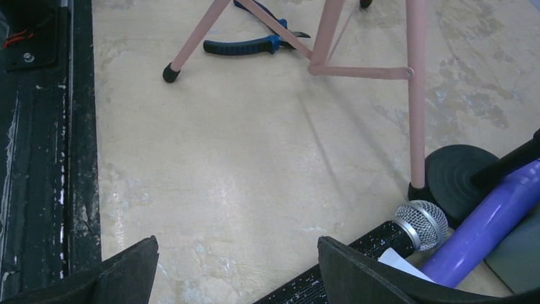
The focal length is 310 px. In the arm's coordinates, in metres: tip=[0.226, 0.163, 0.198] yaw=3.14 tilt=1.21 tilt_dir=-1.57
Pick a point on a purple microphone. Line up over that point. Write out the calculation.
Purple microphone: at (513, 198)
Spot straight below the gripper: (239, 291)
Gap right in the picture: about 0.271 m
Gap up in the picture: about 0.075 m
Picture right, in the arm's axes = (cos(yaw), sin(yaw)) = (cos(3.14), sin(3.14)) = (-1.000, 0.002)
Picture up, in the arm's axes = (-sin(yaw), cos(yaw)) = (-0.002, -1.000)
Move = gap right * picture right + gap up * picture up = 0.271 * (-1.000, 0.002) + 0.075 * (-0.002, -1.000) = (-0.271, -0.074) m
New position = tip + move = (0.226, 0.163) + (-0.271, -0.074) = (-0.045, 0.089) m
Distance to move = sqrt((-0.271)^2 + (-0.074)^2) = 0.281 m
Lined up already (within 0.02 m)? 0.281 >= 0.02, so no
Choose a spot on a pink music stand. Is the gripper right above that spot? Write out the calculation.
Pink music stand: at (410, 73)
Spot straight below the gripper: (239, 291)
Gap right in the picture: about 0.151 m
Gap up in the picture: about 0.161 m
Picture right, in the arm's axes = (cos(yaw), sin(yaw)) = (cos(3.14), sin(3.14)) = (-1.000, 0.002)
Picture up, in the arm's axes = (-sin(yaw), cos(yaw)) = (-0.002, -1.000)
Move = gap right * picture right + gap up * picture up = 0.151 * (-1.000, 0.002) + 0.161 * (-0.002, -1.000) = (-0.151, -0.161) m
New position = tip + move = (0.226, 0.163) + (-0.151, -0.161) = (0.075, 0.002) m
Distance to move = sqrt((-0.151)^2 + (-0.161)^2) = 0.221 m
Lined up (within 0.02 m)? 0.221 >= 0.02, so no
